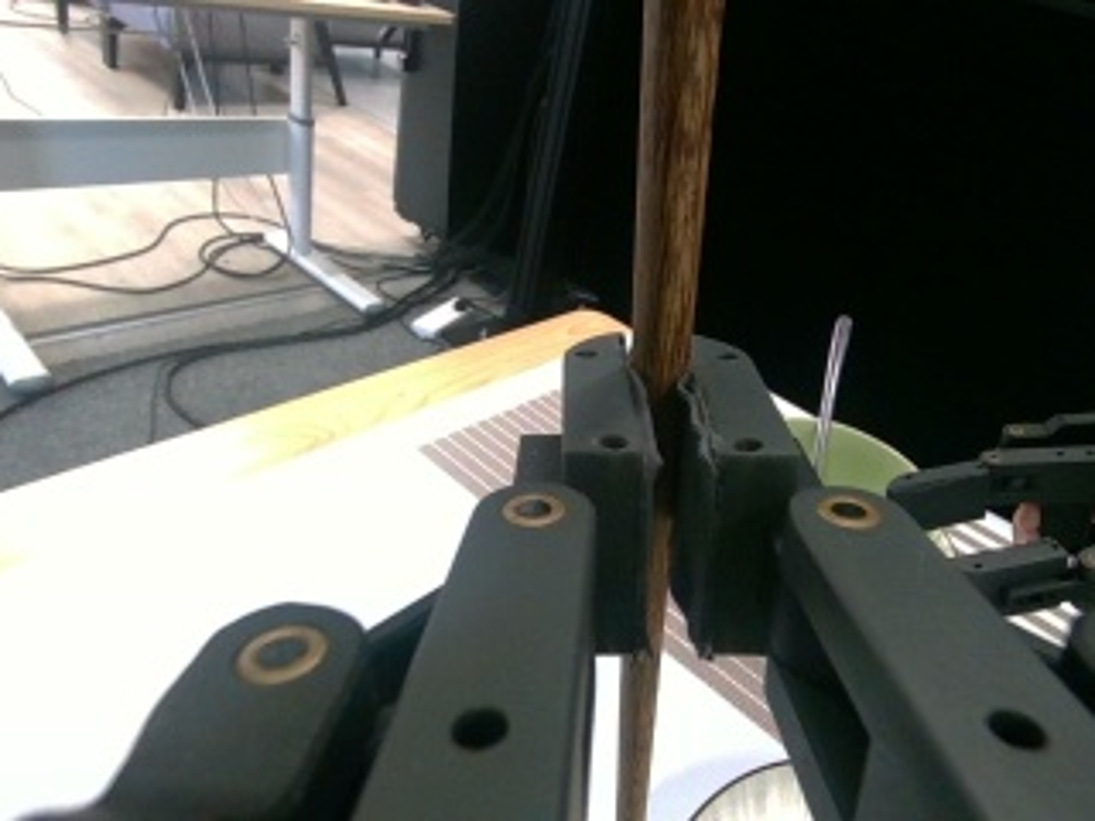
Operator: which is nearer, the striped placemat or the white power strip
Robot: striped placemat
